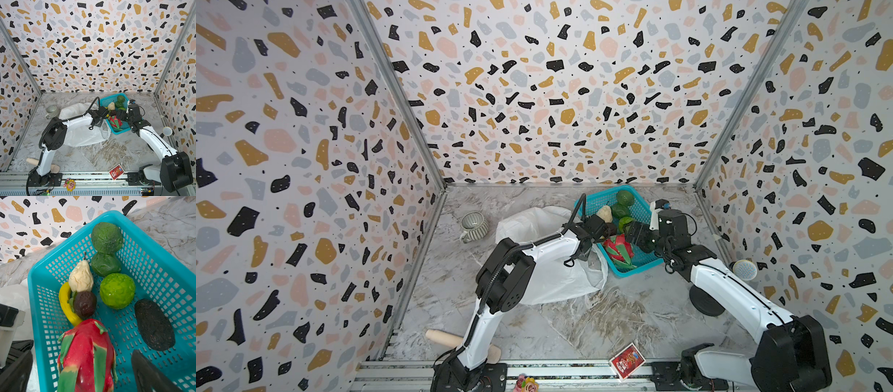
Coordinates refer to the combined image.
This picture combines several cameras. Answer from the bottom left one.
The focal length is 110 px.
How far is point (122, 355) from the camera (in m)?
0.226
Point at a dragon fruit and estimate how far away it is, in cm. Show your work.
Location: (87, 337)
Opposite edges: (58, 355), (115, 355)
Size in the image = 115 - 58 = 57 px
Real size ~ 9.0 cm
Depth = focal length * real size / size in the image = 110 * 9.0 / 57 = 17.4 cm
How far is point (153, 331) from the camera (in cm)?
17.6
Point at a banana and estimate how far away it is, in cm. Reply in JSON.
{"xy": [64, 301], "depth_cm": 29.7}
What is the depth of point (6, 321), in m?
0.177
